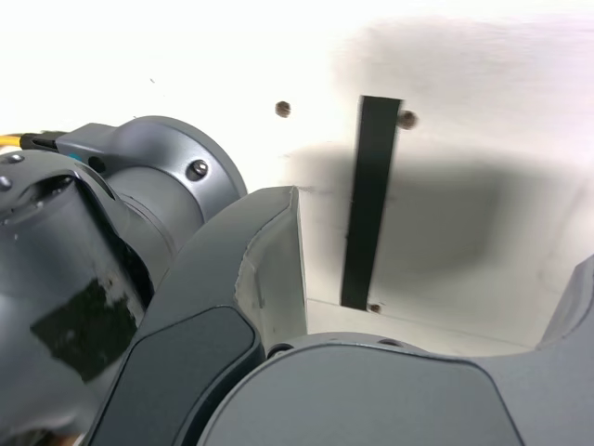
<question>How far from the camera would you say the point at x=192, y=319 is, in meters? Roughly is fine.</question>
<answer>about 0.07 m</answer>
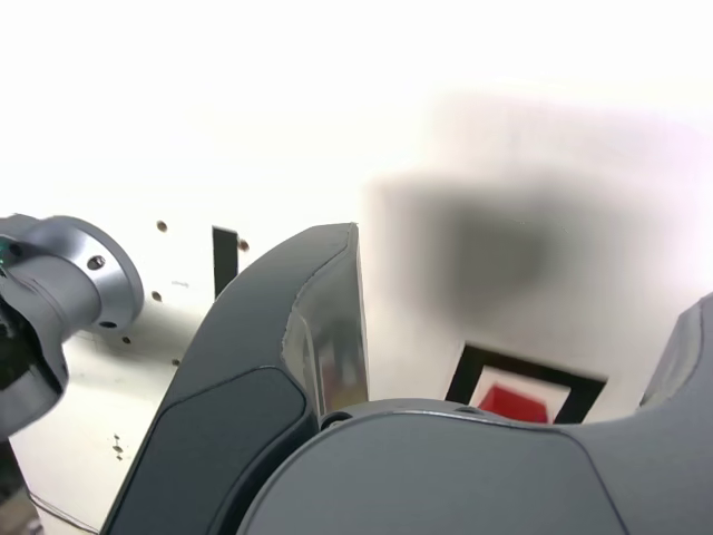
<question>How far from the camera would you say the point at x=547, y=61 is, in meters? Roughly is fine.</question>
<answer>about 0.21 m</answer>
